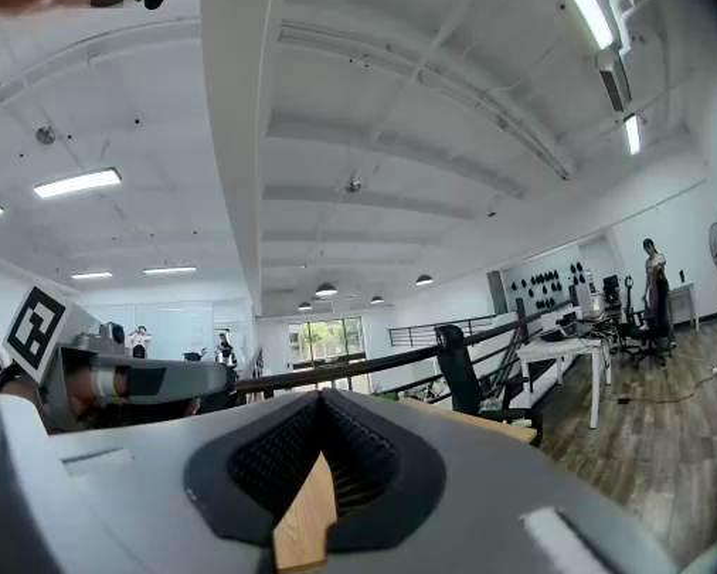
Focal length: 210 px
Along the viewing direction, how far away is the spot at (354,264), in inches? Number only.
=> 257.3
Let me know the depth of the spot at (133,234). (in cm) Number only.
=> 310.1
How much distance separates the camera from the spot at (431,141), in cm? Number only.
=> 280.8
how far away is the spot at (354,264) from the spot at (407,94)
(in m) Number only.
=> 4.859
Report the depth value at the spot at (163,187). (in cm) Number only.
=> 238.1
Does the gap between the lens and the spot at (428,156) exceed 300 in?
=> no
